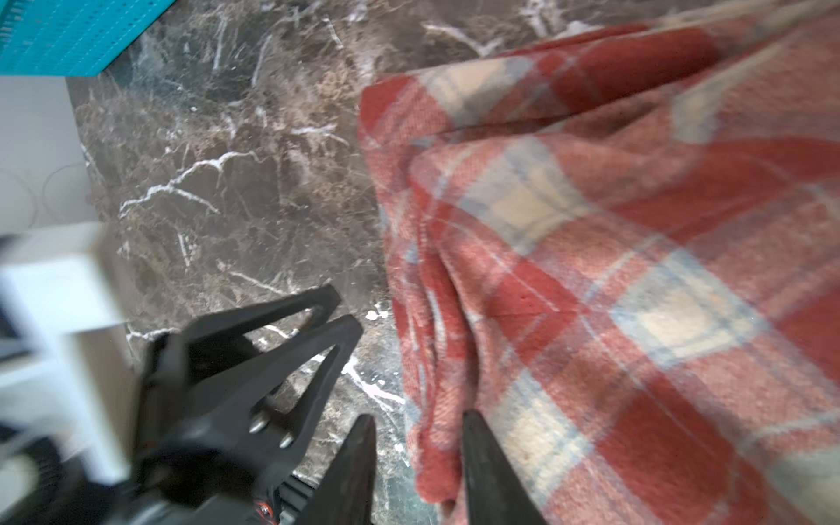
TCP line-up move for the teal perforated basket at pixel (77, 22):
30 cm to the left; 15 cm up.
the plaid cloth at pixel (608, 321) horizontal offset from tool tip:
9 cm to the right.
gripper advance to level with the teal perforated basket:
26 cm.
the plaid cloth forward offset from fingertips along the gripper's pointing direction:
5 cm.
